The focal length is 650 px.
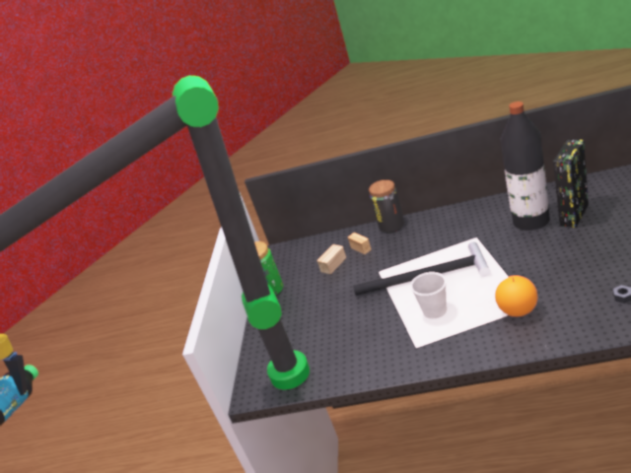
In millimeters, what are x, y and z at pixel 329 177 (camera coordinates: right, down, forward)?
(42, -172, 1903)

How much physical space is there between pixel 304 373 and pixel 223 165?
0.492 metres

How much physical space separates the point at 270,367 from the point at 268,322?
153 millimetres

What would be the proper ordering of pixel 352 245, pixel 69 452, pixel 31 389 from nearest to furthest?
pixel 31 389
pixel 352 245
pixel 69 452

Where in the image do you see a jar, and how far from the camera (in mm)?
(386,206), 1680 mm

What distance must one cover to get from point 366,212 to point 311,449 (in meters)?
0.725

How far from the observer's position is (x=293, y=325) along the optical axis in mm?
1523

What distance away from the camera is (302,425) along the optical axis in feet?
6.182

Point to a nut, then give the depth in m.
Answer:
[622,294], 1.306 m

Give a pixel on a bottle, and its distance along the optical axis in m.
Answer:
(13, 394), 1.183 m

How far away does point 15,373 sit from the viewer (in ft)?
3.829

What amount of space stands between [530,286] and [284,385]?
540 millimetres

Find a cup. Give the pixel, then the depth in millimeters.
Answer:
(431,302), 1368 millimeters

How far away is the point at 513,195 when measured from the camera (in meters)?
1.538

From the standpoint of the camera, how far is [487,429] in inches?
85.27

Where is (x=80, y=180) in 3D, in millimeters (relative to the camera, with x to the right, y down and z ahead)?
(-382, -91, 1056)

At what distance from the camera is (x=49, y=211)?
106.8 cm

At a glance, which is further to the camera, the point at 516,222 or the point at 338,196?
the point at 338,196

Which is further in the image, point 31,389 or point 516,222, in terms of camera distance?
point 516,222

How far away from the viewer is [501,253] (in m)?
1.525

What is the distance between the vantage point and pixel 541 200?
1.527 meters
